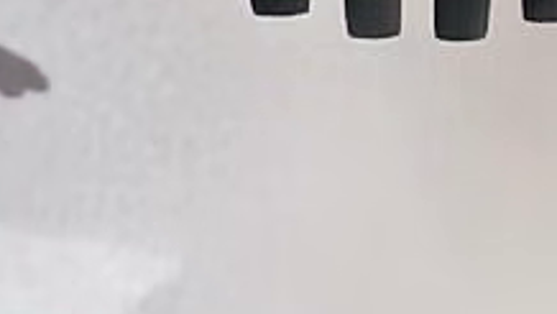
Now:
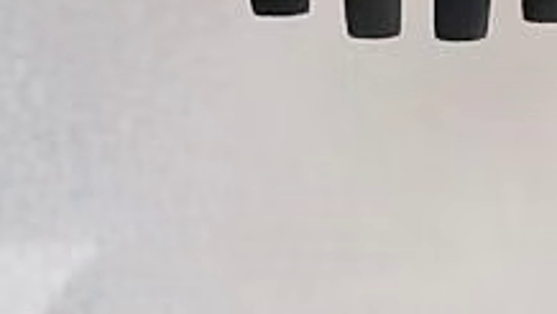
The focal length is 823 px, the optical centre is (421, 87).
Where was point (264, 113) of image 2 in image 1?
[372, 168]
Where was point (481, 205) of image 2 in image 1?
out of view
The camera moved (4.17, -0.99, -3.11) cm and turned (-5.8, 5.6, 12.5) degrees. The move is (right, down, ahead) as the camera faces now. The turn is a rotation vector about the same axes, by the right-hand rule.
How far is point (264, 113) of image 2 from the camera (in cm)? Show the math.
Same point in image 1: (372, 168)
Lens distortion: small
With the camera's turn undone = (372, 168) rotated by (5.8, -5.6, -12.5) degrees = (301, 103)
Disparity in x = 301 - 264 = 37 px
Pixels from centre = 301 - 421 = -120 px
Depth = (focal length · move right - pixels from centre · move ahead) / disparity = (823 · 4.17 - (-120) · (-3.11)) / 37 = (3431.91 - 373.2) / 37 = 3058.71 / 37 = 82.7 cm
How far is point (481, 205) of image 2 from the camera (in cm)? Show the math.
Same point in image 1: out of view, so can't triangulate
Depth by eye ≈ 104.3 cm
